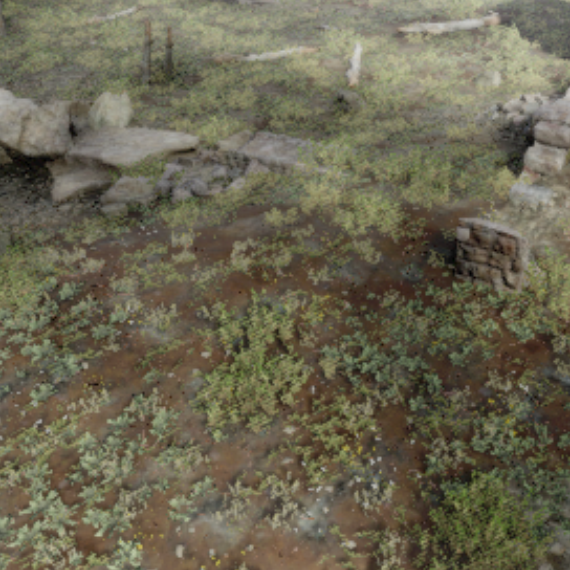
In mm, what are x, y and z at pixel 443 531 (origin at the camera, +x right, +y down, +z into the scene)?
(2059, 3001, 8930)

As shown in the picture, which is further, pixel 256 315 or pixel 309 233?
pixel 309 233

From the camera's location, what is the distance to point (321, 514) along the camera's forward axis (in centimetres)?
948

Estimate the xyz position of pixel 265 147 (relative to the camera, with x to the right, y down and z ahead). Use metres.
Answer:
(-0.48, -3.81, 18.26)

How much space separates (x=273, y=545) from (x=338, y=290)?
15.6 ft

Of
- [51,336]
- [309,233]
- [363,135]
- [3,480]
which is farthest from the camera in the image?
[363,135]

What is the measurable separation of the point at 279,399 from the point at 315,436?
873 millimetres

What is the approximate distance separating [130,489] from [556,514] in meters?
5.58

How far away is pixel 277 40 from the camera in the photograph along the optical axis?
29230 millimetres

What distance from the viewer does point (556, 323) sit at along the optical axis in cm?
1145

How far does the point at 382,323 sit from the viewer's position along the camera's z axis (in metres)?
11.8

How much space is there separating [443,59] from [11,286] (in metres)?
18.2

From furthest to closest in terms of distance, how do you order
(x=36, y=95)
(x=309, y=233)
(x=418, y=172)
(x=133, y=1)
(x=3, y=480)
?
(x=133, y=1), (x=36, y=95), (x=418, y=172), (x=309, y=233), (x=3, y=480)

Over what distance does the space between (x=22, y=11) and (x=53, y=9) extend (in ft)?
10.6

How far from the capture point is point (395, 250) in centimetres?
1327

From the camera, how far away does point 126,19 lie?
33.9 metres

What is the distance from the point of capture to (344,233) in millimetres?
13862

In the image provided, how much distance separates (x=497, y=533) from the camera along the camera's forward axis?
8422mm

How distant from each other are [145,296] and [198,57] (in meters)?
17.9

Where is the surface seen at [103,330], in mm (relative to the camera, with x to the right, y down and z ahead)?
(-2778, 584, 11760)

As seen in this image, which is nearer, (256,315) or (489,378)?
(489,378)

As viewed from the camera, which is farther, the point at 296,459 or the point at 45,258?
the point at 45,258

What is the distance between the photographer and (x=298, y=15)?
34.9 m
